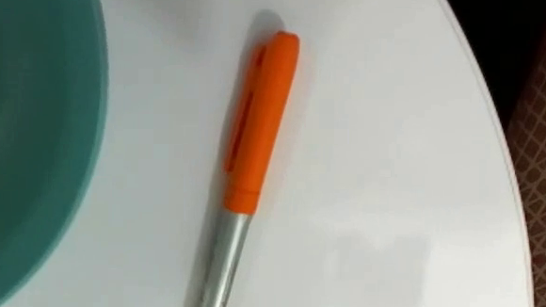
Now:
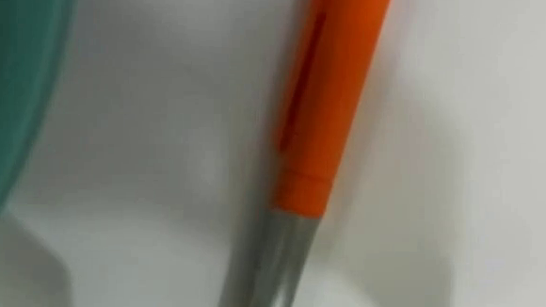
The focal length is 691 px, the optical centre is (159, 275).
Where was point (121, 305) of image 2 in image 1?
[130, 267]
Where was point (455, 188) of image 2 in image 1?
[340, 194]
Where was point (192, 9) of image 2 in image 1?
[172, 86]
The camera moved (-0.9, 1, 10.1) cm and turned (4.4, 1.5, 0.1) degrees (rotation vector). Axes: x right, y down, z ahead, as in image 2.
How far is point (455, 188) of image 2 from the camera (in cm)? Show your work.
Same point in image 1: (340, 194)
Lens distortion: small
With the camera's turn undone = (340, 194) rotated by (-4.4, -1.5, -0.1) degrees = (320, 247)
Disparity in x = 320 - 455 = -135 px
Pixels from centre = 320 - 159 = 161 px
Depth = (focal length · move right - pixels from centre · move ahead) / disparity = (691 · (-0.9) - 161 · 10.1) / (-135) = (-621.9 - 1626.1) / (-135) = -2248 / (-135) = 16.7 cm
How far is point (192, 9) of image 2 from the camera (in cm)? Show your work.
Same point in image 1: (172, 86)
Lens distortion: small
With the camera's turn undone = (172, 86) rotated by (-4.4, -1.5, -0.1) degrees = (154, 142)
Disparity in y = 142 - 9 = 133 px
Pixels from centre = 142 - 275 = -133 px
Depth = (focal length · move down - pixels from centre · move ahead) / disparity = (691 · 1 - (-133) · 10.1) / 133 = (691 - (-1343.3)) / 133 = 2034.3 / 133 = 15.3 cm
